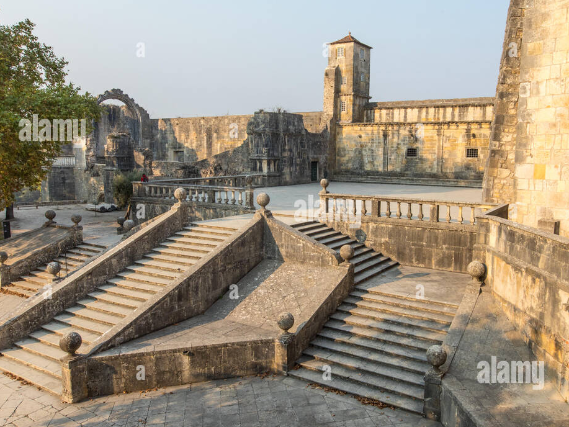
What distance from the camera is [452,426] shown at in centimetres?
767

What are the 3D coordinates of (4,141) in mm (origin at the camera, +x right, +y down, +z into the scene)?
(-9734, -2488, 17354)

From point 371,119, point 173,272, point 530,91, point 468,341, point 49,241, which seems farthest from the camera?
point 371,119

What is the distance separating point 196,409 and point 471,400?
531cm

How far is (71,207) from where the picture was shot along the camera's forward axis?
29.4 metres

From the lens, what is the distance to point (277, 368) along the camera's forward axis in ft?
34.7

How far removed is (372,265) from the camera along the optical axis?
14527mm

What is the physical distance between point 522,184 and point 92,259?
13.9m

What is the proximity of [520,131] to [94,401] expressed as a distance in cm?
1228

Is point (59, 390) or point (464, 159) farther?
point (464, 159)

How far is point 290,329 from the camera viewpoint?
10873 millimetres

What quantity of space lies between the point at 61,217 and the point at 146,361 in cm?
1706

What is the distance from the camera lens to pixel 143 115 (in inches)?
1668

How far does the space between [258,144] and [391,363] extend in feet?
62.7

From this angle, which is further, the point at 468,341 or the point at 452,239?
the point at 452,239

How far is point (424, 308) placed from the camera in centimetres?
1133

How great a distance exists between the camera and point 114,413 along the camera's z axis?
366 inches

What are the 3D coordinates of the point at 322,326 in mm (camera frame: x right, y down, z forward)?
(992, 2939, 11757)

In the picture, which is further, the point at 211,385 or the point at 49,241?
the point at 49,241

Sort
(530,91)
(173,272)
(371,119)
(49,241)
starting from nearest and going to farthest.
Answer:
(530,91) → (173,272) → (49,241) → (371,119)

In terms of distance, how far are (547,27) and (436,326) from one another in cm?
796

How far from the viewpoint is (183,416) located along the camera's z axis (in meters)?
9.01

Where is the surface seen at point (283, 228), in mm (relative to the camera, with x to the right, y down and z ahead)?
(-12, 486, 14399)
